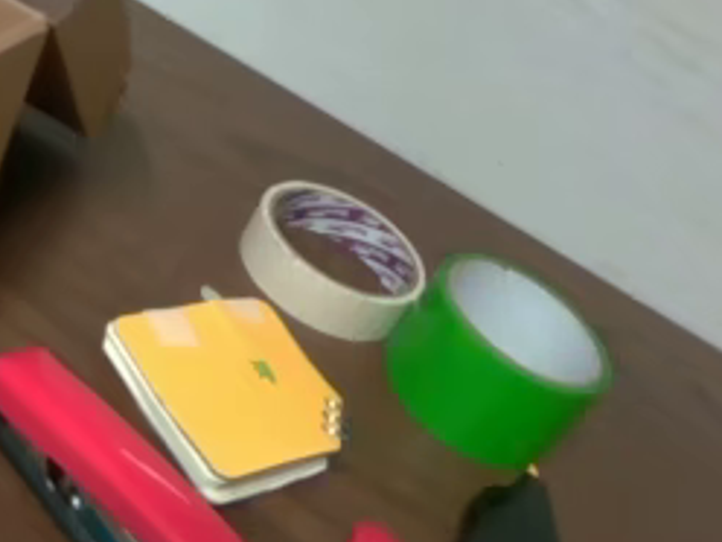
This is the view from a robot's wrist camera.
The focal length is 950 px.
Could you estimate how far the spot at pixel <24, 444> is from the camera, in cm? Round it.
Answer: ~29 centimeters
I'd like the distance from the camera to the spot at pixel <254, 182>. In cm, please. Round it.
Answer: ~51 centimeters
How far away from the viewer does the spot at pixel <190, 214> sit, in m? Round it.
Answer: ~0.45 meters
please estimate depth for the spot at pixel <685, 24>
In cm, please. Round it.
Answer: ~56 centimeters
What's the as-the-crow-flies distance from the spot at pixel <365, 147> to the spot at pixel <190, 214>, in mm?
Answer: ~190 millimeters
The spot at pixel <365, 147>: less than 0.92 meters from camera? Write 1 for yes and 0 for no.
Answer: 1
